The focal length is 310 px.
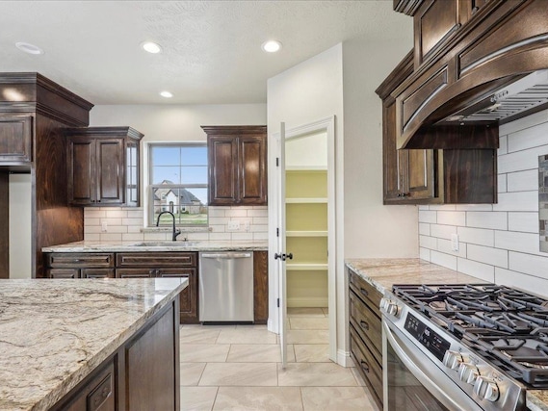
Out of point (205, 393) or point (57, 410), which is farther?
point (205, 393)

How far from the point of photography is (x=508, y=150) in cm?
175

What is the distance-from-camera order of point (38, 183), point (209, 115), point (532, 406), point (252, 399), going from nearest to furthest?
1. point (532, 406)
2. point (252, 399)
3. point (38, 183)
4. point (209, 115)

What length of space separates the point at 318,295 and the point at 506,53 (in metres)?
3.67

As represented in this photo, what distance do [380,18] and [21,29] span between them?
2920mm

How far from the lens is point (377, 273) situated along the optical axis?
212cm

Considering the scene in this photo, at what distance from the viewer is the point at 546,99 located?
1.33 metres

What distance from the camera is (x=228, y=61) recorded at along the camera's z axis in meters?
3.08

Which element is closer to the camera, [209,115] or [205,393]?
[205,393]

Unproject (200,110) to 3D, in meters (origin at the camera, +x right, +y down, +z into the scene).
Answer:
(-1.03, -1.34, 4.30)

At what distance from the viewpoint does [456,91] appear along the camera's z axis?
3.82ft

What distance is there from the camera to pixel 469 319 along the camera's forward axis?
1.20m

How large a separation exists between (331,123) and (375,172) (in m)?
0.58

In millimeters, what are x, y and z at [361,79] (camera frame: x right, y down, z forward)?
(763, -1102, 2708)

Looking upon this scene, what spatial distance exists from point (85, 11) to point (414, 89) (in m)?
2.40

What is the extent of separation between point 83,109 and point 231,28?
8.97 feet

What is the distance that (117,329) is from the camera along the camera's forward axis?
3.59ft

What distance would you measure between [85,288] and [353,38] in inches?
108

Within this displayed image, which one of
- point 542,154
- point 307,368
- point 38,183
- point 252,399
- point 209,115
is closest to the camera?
point 542,154

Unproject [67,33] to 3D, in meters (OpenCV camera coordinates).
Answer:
(-1.74, -1.45, 2.56)

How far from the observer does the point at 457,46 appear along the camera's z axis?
120 centimetres

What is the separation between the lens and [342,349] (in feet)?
8.77

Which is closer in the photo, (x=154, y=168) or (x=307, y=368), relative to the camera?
(x=307, y=368)
